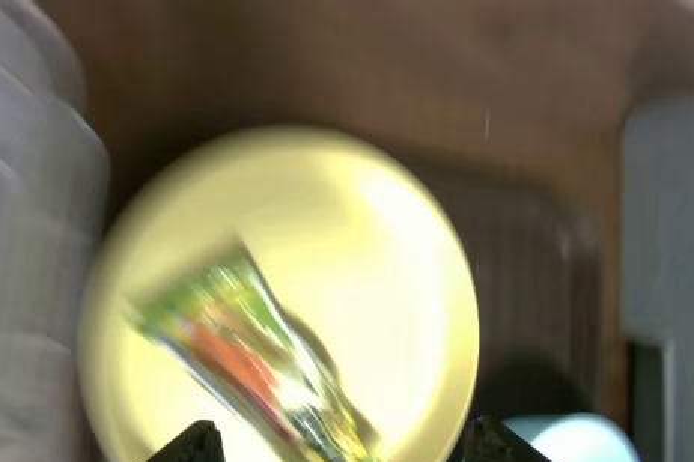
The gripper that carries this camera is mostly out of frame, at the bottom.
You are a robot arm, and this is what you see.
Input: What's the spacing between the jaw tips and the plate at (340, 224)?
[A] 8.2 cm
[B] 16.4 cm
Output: [B]
